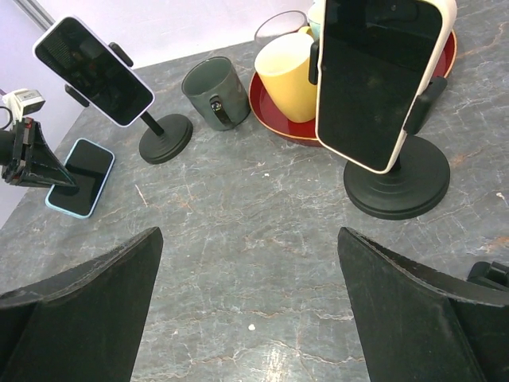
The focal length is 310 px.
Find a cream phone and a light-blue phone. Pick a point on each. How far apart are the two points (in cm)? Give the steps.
Cream phone: at (380, 45), depth ≈ 18.5 cm
Light-blue phone: at (89, 162), depth ≈ 58.7 cm
Difference in the image plane ≈ 38.9 cm
Depth difference = 58.7 − 18.5 = 40.2 cm
Distance = √(difference in the image plane² + depth difference²) = √(38.9² + 40.2²) = 55.9 cm
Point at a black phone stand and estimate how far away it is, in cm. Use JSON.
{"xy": [169, 134], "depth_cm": 56.2}
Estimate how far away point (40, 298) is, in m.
0.070
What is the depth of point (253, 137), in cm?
49.6
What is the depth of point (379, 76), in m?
0.200
